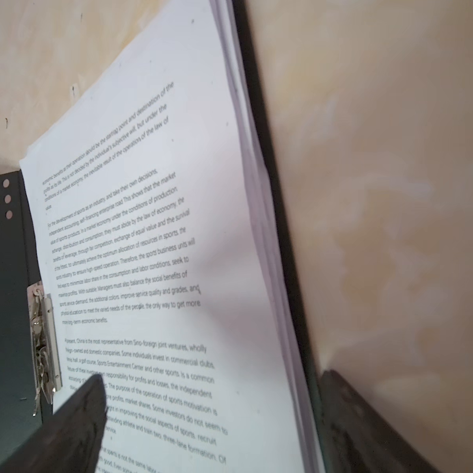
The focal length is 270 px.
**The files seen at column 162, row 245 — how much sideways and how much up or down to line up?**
left: 2.4 centimeters and up: 2.2 centimeters

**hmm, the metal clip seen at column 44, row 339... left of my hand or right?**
left

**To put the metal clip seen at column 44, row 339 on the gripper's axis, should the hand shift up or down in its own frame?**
down

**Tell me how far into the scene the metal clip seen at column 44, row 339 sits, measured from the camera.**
21.9 centimeters

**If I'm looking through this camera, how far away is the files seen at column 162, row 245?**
13.9 centimeters

